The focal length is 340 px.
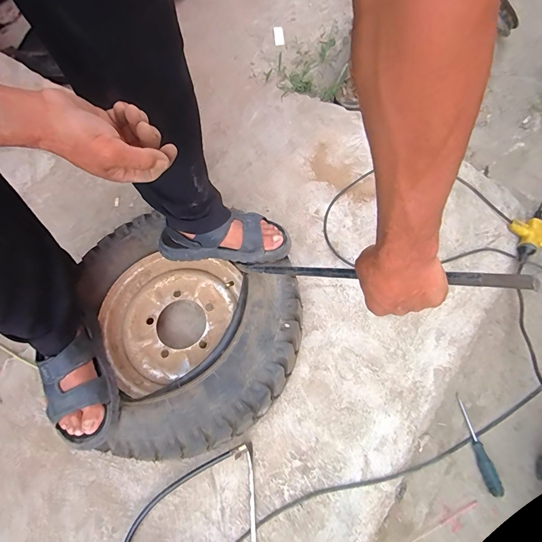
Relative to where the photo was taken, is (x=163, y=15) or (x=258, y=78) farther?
(x=258, y=78)

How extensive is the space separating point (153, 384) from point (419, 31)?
692 millimetres

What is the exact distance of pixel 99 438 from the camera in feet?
1.847

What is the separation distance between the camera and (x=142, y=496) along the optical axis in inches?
26.25

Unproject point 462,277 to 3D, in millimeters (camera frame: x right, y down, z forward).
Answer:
(201, 7, 356)

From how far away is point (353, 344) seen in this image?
0.773 metres

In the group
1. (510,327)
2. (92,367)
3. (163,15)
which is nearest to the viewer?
(163,15)

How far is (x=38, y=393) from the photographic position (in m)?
0.754

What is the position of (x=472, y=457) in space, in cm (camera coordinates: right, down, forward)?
(41.5, 38.5, 70.2)

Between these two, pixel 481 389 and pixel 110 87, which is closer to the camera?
pixel 110 87

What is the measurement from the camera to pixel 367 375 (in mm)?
747

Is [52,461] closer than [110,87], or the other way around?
[110,87]

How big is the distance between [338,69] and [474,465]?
1.310 meters

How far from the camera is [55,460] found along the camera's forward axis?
0.692m

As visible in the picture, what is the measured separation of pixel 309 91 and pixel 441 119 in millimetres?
1066

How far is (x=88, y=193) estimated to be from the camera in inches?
39.49

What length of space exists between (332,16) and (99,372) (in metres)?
1.409

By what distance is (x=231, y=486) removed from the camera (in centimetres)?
67.2

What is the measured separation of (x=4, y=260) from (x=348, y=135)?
90.4cm

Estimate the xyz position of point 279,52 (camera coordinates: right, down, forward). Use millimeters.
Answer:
(30, -745, 1163)

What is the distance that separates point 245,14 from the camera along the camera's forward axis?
1.339 meters

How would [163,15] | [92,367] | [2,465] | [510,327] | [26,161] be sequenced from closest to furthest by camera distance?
[163,15], [92,367], [2,465], [510,327], [26,161]

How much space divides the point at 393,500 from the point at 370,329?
339 millimetres
